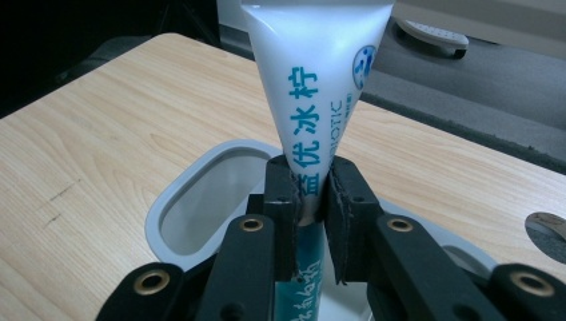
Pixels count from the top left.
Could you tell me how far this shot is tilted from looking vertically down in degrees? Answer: 40
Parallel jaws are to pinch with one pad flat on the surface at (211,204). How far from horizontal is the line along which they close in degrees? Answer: 11
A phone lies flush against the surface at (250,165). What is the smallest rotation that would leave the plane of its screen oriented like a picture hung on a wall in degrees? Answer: 18
